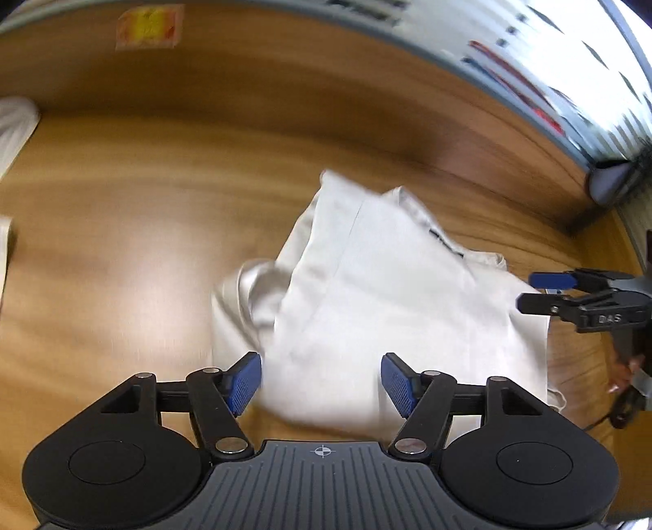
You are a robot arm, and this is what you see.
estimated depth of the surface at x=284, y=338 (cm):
15
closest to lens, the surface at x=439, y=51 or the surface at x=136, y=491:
surface at x=136, y=491
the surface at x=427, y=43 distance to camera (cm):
22
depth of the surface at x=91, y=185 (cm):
19
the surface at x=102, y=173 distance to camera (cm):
20
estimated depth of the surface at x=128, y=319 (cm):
17
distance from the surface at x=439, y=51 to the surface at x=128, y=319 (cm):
35
